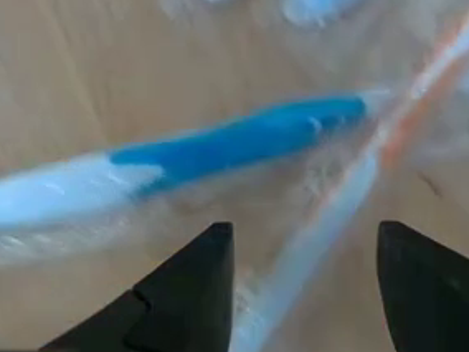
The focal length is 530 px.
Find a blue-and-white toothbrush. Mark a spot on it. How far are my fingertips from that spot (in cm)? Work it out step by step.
Where the fingertips would meet: pixel (303, 242), depth ≈ 10.9 cm
Blue-and-white toothbrush: pixel (75, 189), depth ≈ 13.0 cm
Ahead = object depth - fingertip depth = 13.0 - 10.9 = 2.1 cm
Right of the fingertips ≈ -5.4 cm
Down from the fingertips ≈ -0.9 cm
Total distance = sqrt(ahead^2 + right^2 + down^2) = sqrt(2.1^2 + (-5.4)^2 + (-0.9)^2) = 5.9 cm
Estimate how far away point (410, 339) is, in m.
0.088
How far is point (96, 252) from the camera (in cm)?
13.6
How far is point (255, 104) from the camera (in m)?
0.130
